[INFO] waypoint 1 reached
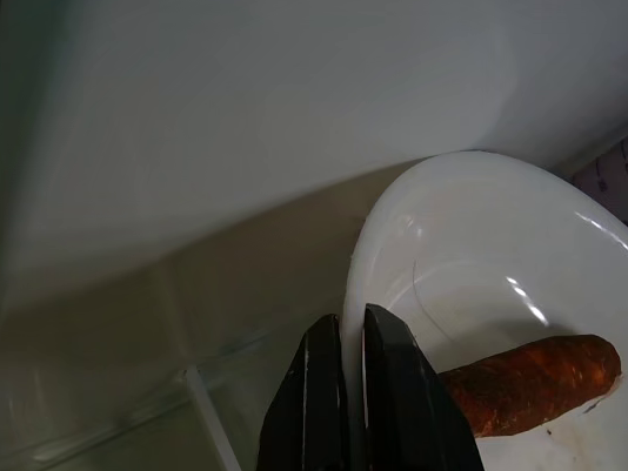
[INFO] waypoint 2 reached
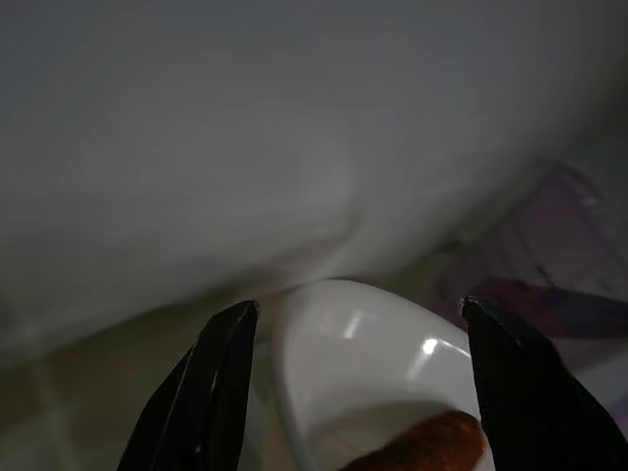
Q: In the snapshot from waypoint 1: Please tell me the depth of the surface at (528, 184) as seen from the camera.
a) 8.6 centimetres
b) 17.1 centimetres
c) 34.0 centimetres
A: b
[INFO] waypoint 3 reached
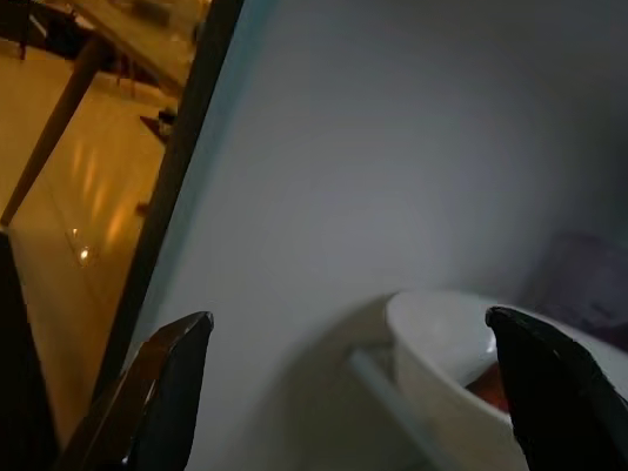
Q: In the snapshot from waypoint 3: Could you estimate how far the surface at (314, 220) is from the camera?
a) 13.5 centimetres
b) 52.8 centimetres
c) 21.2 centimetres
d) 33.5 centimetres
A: c
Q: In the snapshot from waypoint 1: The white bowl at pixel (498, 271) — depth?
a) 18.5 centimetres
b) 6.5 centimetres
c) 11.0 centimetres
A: a
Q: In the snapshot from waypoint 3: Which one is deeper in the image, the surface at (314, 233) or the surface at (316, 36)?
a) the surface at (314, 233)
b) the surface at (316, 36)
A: a
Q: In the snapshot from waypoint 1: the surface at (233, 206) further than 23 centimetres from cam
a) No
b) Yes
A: a
